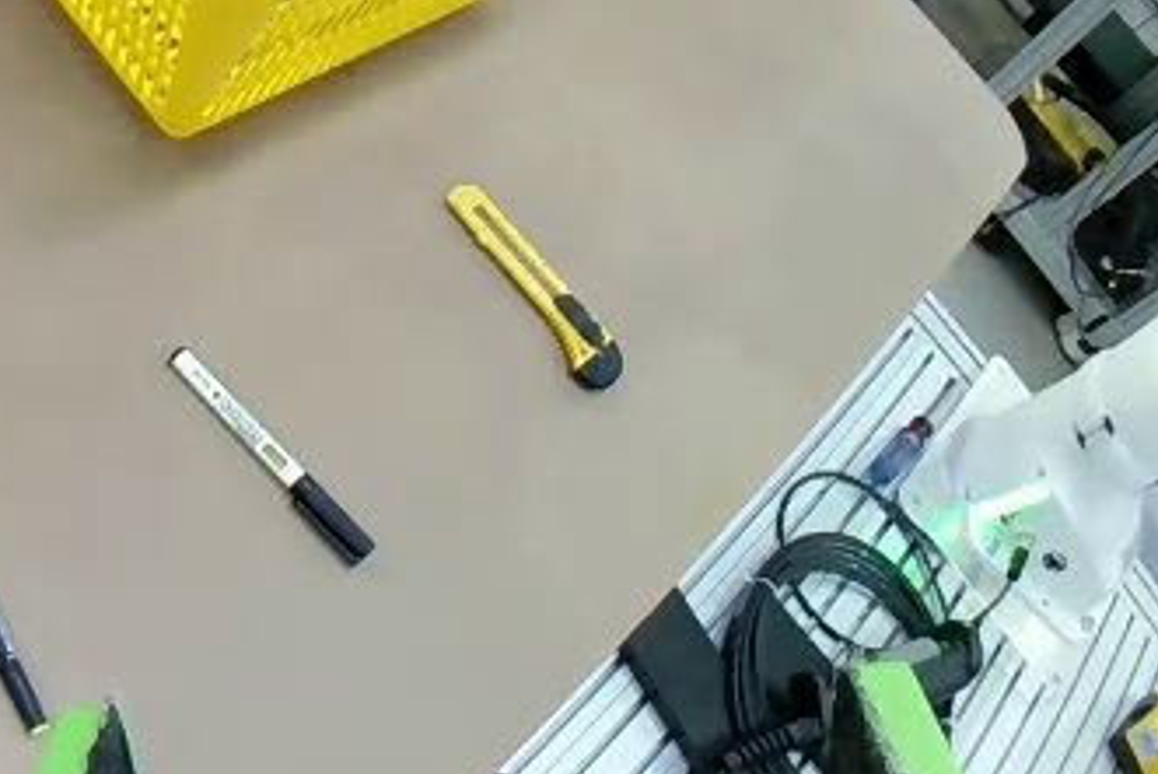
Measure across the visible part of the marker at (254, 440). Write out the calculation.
Actual size ≈ 13.6 cm
Opposite edges: (174, 354), (363, 556)
Apparent size = √((363 − 174)² + (556 − 354)²) = 277 px
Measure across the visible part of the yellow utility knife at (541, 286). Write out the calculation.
Actual size ≈ 14.1 cm
Opposite edges: (469, 186), (610, 382)
Apparent size = √((610 − 469)² + (382 − 186)²) = 241 px
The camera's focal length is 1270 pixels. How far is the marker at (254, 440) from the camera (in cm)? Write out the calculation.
Distance = focal length × actual size / apparent size = 1270 × 13.6 / 277 = 62.4 cm
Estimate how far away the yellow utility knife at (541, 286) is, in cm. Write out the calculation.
Distance = focal length × actual size / apparent size = 1270 × 14.1 / 241 = 74.3 cm
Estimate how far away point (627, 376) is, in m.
0.734
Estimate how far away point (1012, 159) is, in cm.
102.7
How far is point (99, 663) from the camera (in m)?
0.538
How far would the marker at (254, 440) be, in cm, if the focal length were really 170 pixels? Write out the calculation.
Distance = focal length × actual size / apparent size = 170 × 13.6 / 277 = 8.3 cm
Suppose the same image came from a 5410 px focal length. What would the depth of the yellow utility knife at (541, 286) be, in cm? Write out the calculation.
Distance = focal length × actual size / apparent size = 5410 × 14.1 / 241 = 316.5 cm
